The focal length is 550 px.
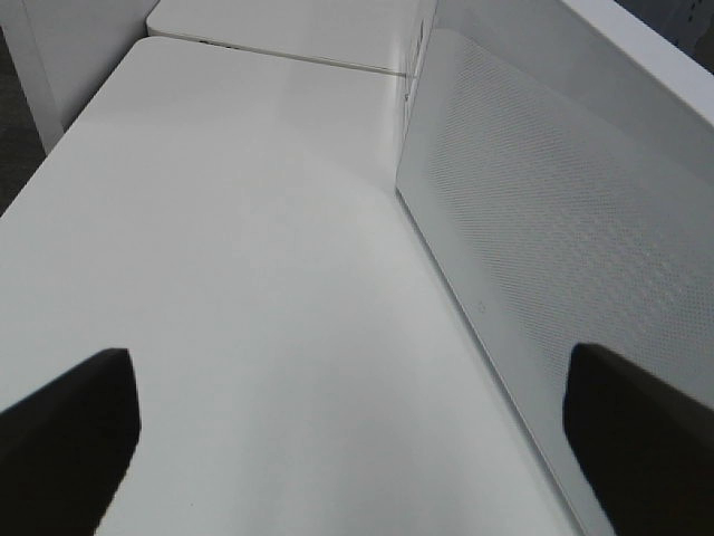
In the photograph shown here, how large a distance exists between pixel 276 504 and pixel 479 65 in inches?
12.06

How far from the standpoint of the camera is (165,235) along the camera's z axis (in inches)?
18.42

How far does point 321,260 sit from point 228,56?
334 mm

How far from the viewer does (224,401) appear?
375mm

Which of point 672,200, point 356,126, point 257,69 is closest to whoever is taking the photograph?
point 672,200

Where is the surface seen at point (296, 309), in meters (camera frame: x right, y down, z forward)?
(-0.046, 0.052, 0.431)

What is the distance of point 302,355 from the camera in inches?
15.92

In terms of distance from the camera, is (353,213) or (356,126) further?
(356,126)

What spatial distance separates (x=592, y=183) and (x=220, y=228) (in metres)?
0.31

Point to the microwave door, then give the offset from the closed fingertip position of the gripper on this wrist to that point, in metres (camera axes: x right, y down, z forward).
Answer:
[537, 223], offset (0.110, -0.044, 0.212)

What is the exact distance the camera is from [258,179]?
527 mm

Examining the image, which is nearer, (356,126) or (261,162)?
(261,162)

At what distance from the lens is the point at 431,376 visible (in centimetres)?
40.4

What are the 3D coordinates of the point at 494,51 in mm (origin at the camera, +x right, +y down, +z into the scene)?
(87, -120, 346)

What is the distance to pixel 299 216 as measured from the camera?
0.50 metres

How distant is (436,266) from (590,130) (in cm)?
21.9

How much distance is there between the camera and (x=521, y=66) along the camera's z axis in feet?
1.06

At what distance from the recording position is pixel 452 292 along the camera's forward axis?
0.46 meters
